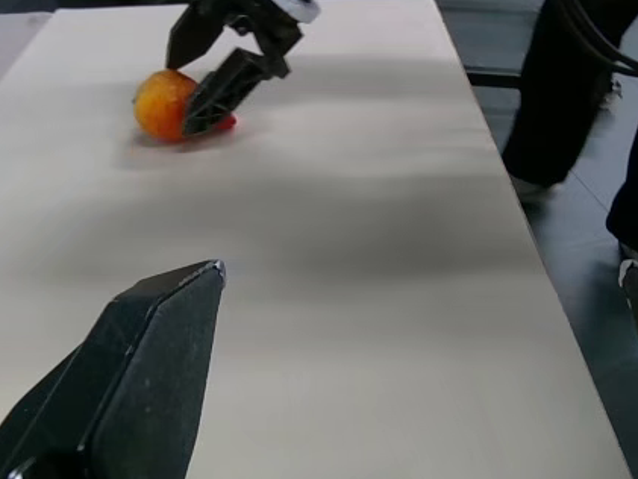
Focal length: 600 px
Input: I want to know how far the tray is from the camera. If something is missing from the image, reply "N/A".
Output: N/A
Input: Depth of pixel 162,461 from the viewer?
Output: 76mm
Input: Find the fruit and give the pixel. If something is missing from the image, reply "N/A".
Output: 162,106
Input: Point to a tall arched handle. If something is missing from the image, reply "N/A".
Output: N/A
